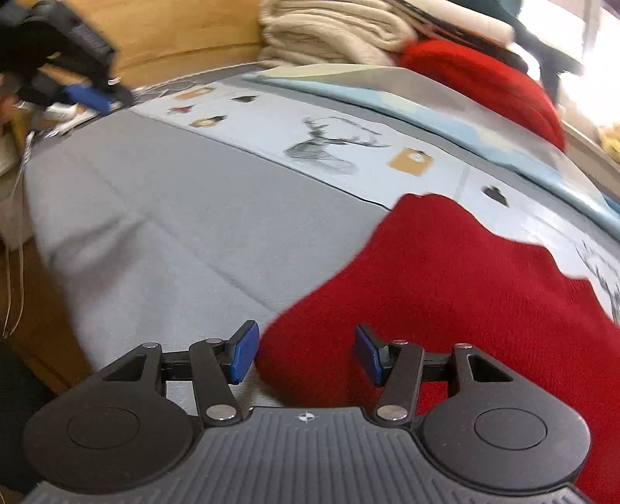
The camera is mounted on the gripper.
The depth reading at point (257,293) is 25 cm.
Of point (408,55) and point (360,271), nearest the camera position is point (360,271).
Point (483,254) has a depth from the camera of 26 cm.
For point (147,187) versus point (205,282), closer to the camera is point (205,282).
